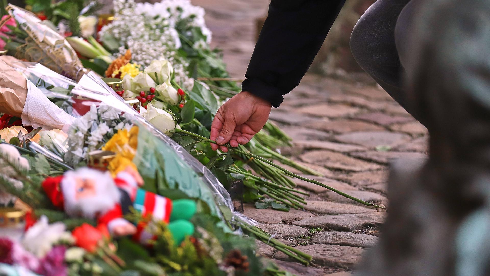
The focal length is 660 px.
Q: Give an estimate of the distance between the white tissue paper seen at (43, 111) and the clear plastic bouquet wrapper seen at (44, 45).
A: About 0.35 m.
Q: Please estimate the real-world length of the cobblestone seen at (344, 221), taking its longest visible dimension.
A: About 0.17 m.
Q: How far into the scene is the clear plastic bouquet wrapper seen at (44, 45), counting from the camera?
A: About 1.44 m.
